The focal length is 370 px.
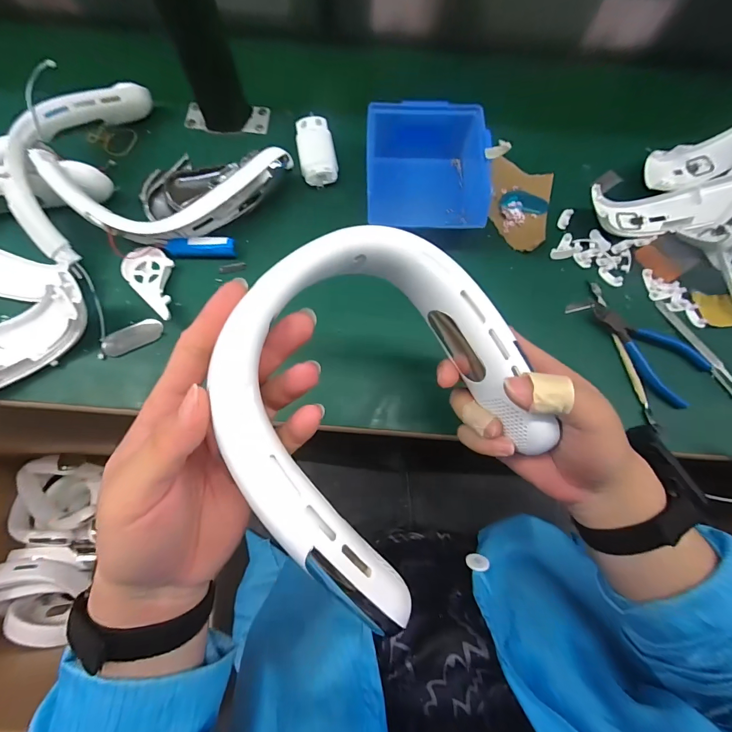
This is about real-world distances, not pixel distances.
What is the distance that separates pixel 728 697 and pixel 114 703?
1.245 feet

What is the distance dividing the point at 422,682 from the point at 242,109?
571 mm

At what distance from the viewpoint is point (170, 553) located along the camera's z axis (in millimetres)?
183

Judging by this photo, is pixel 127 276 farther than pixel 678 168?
No

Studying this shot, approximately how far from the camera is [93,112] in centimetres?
37.6

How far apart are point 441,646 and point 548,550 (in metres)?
0.170

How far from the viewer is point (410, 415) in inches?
14.19

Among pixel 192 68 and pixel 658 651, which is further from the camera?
pixel 192 68

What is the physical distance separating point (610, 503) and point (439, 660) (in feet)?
0.526

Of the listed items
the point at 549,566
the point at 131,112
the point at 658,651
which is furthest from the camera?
the point at 131,112

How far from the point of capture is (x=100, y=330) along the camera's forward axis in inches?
13.88

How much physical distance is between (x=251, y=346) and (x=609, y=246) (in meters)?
0.393

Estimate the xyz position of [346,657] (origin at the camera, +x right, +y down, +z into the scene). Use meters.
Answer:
(-0.014, 0.207, 0.262)

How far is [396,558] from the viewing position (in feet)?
1.168

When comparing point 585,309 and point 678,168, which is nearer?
point 585,309

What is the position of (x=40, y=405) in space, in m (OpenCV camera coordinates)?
(-0.310, 0.038, 0.352)

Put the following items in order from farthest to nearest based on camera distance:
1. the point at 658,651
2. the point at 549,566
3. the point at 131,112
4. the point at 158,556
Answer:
the point at 131,112 → the point at 549,566 → the point at 658,651 → the point at 158,556

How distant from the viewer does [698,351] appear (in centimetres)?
34.8

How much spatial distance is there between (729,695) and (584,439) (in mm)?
198

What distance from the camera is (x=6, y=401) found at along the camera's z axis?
13.28 inches

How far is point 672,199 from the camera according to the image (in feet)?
1.275

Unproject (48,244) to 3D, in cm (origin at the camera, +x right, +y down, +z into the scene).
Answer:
(-29.6, -11.4, 34.5)

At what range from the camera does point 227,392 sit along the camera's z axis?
0.555 ft
